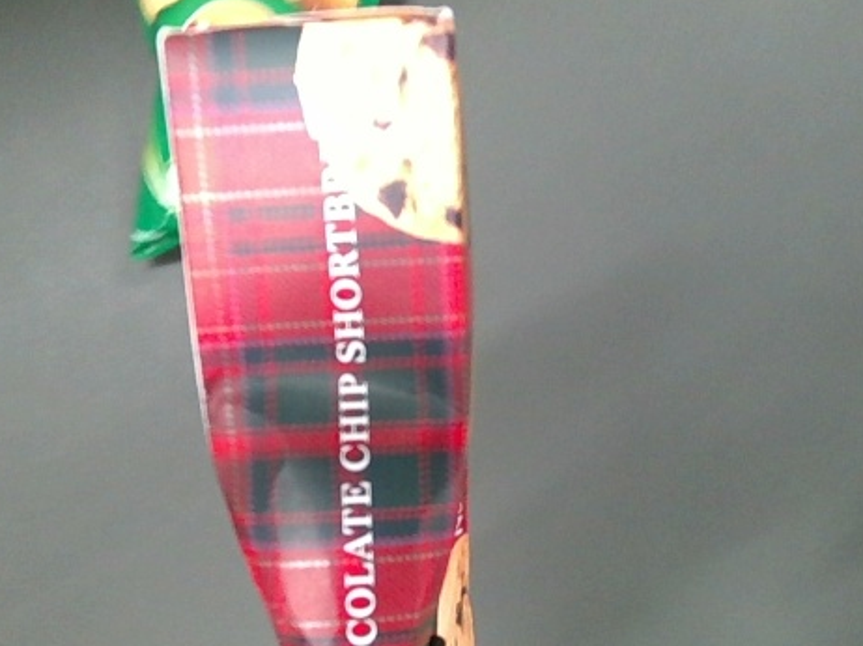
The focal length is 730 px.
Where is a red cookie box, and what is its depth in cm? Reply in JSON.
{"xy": [333, 348], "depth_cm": 9.1}
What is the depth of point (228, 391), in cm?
9.2
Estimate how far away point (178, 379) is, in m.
0.539
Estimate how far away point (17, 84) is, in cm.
50.3
